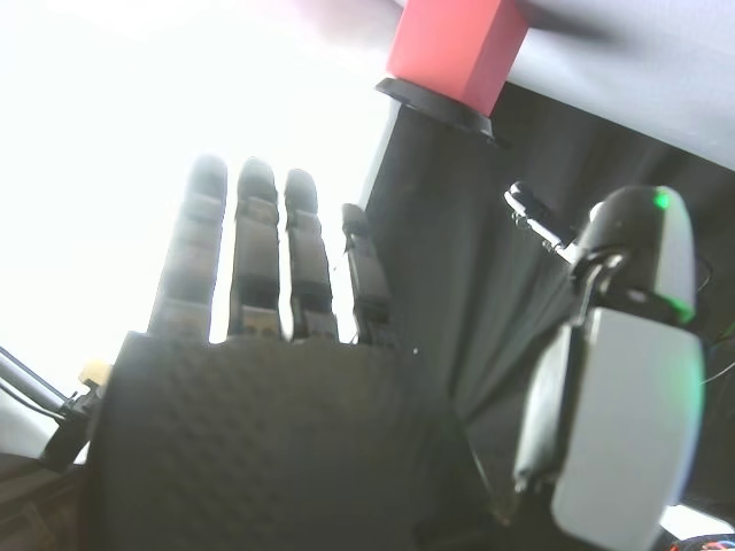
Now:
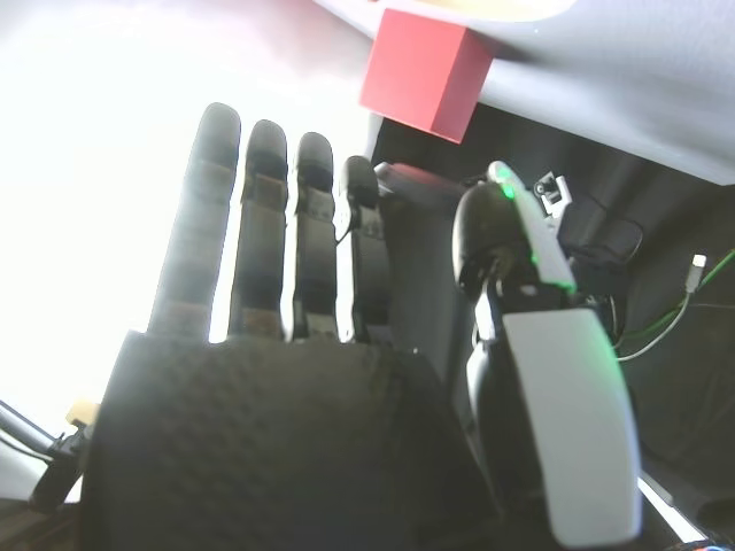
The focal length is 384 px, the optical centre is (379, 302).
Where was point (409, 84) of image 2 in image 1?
[441, 49]
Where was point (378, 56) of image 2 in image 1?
[409, 19]
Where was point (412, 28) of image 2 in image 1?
out of view
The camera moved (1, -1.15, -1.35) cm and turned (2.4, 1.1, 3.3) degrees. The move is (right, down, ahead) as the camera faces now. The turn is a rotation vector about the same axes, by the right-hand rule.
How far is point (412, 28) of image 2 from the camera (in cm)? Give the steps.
In image 1: out of view, so can't triangulate
Estimated depth ~ 45.6 cm
